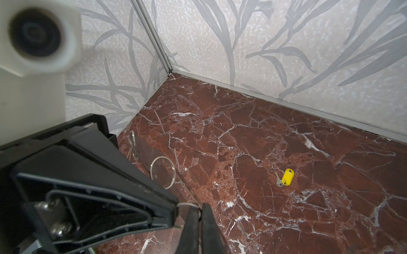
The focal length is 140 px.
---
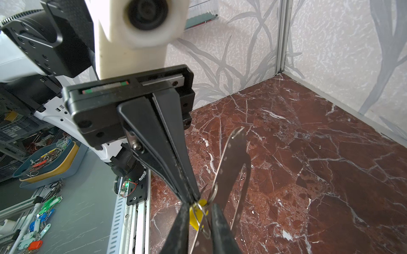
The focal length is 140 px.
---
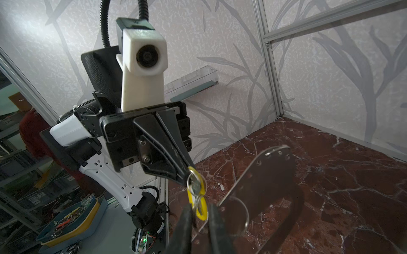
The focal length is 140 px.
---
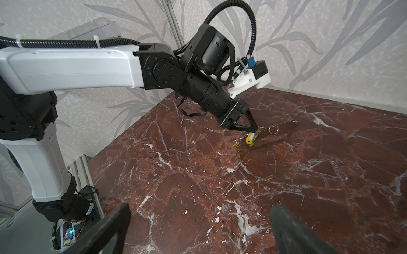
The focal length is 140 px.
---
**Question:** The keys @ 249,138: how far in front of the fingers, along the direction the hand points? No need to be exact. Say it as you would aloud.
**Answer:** Twenty-five centimetres

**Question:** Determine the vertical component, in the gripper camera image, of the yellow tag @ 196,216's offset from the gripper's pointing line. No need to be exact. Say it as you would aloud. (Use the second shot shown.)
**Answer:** One centimetre down

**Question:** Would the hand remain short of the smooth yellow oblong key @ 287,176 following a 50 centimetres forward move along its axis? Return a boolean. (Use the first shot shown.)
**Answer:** False

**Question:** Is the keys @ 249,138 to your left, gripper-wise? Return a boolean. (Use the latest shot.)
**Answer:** False

